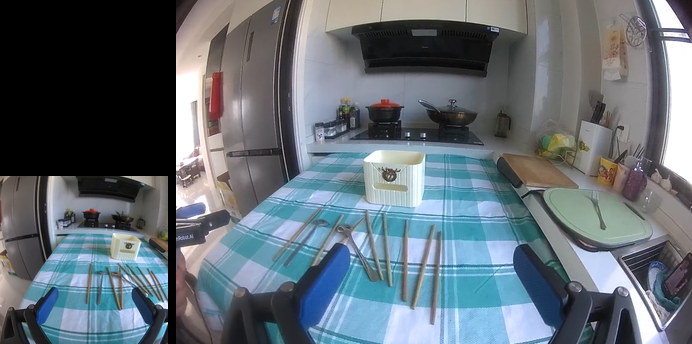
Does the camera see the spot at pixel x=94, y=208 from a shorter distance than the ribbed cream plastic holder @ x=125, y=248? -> no
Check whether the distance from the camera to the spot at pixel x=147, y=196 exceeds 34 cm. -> yes
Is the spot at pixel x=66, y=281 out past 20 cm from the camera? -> yes
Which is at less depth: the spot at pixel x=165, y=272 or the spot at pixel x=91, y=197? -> The spot at pixel x=165, y=272.
